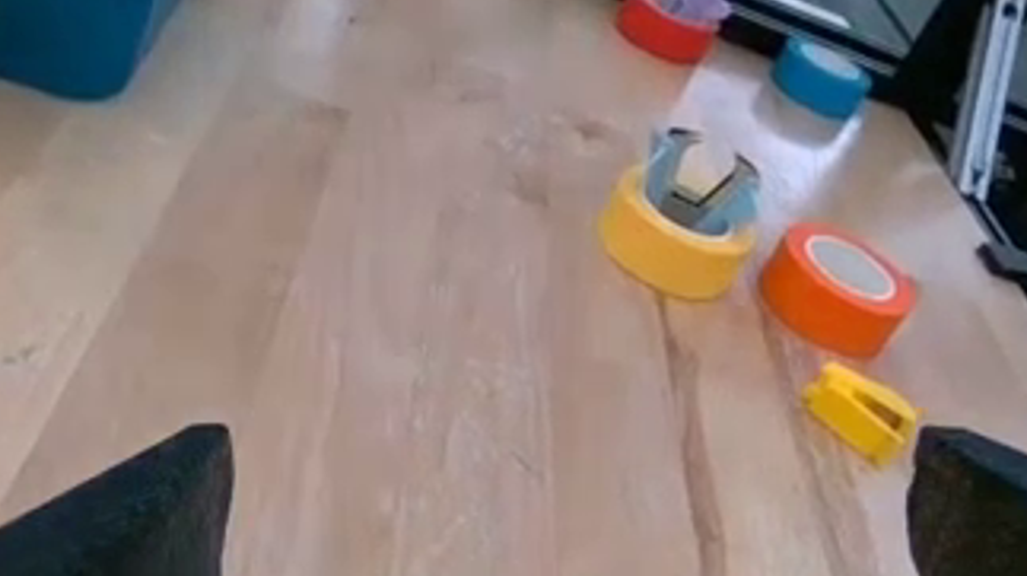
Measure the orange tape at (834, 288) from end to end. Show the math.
Real span ≈ 6.0 cm
Edges: (774, 251), (895, 332)
Span in pixels = sqrt((895 - 774)^2 + (332 - 251)^2) = 146 px
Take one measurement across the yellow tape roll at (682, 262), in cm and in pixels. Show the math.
Real span ≈ 6.0 cm
Edges: (608, 208), (738, 276)
Span in pixels = sqrt((738 - 608)^2 + (276 - 208)^2) = 147 px
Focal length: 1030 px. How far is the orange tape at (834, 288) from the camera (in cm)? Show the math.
Depth = focal length * real span / span in pixels = 1030 * 6.0 / 146 = 42.3 cm
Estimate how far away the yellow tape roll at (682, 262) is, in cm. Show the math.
Depth = focal length * real span / span in pixels = 1030 * 6.0 / 147 = 42.0 cm
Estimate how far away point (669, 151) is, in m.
0.416
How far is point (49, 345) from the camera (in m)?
0.281
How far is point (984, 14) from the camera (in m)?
0.685
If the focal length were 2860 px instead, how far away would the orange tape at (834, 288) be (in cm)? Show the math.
Depth = focal length * real span / span in pixels = 2860 * 6.0 / 146 = 117.5 cm
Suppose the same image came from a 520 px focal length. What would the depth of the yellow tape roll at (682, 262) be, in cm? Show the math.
Depth = focal length * real span / span in pixels = 520 * 6.0 / 147 = 21.2 cm
